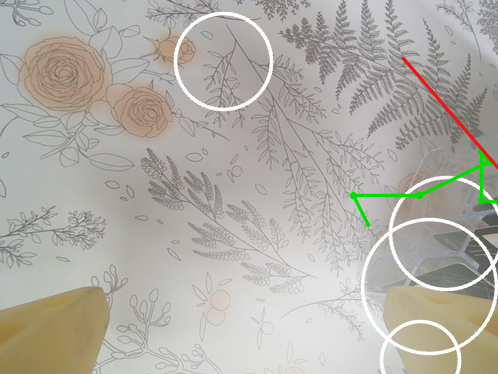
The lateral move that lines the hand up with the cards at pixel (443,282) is 9.1 centimetres to the right.
